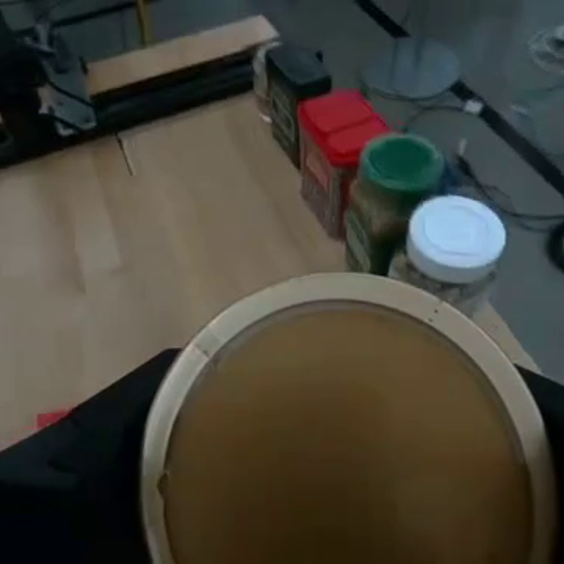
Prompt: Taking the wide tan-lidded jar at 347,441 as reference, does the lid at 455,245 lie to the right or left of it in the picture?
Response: right

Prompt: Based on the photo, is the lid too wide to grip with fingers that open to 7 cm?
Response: no

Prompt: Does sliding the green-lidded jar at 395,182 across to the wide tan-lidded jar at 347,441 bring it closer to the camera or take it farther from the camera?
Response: closer

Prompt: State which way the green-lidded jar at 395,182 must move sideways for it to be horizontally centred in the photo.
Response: left

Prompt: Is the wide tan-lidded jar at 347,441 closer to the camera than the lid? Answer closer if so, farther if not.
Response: closer

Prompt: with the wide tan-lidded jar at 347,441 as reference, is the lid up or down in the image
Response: up

